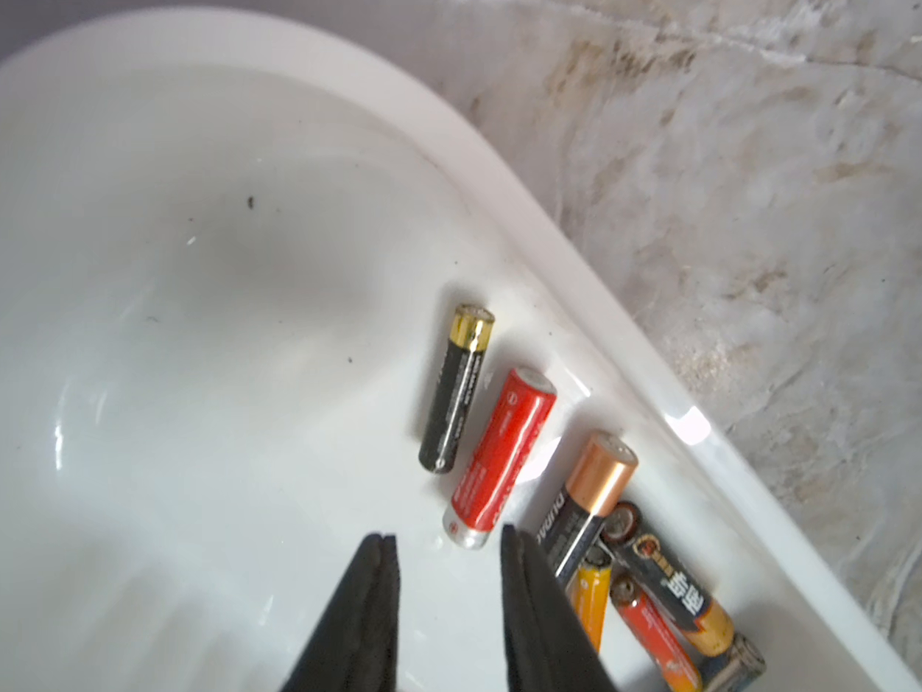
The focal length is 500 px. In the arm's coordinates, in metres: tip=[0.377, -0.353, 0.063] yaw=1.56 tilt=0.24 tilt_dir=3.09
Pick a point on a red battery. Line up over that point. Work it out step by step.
Red battery: pixel (499, 455)
Where the gripper would land: (451, 435)
Error right in the image ≈ 0.013 m
Error up in the image ≈ -0.004 m
Image right, in the arm's axes = (cos(yaw), sin(yaw)) = (cos(1.56), sin(1.56)) = (0.011, 1.000)
Image up, in the arm's axes = (-sin(yaw), cos(yaw)) = (-1.000, 0.011)
Move = error right × image right + error up × image up = 0.013 × (0.011, 1.000) + (-0.004) × (-1.000, 0.011) = (0.004, 0.013) m
Target = tip + move = (0.377, -0.353) + (0.004, 0.013) = (0.381, -0.340) m
Length of the move = √(0.004² + 0.013²) = 0.014 m
Lined up to begin with (within 0.02 m)? 0.014 < 0.02, so yes
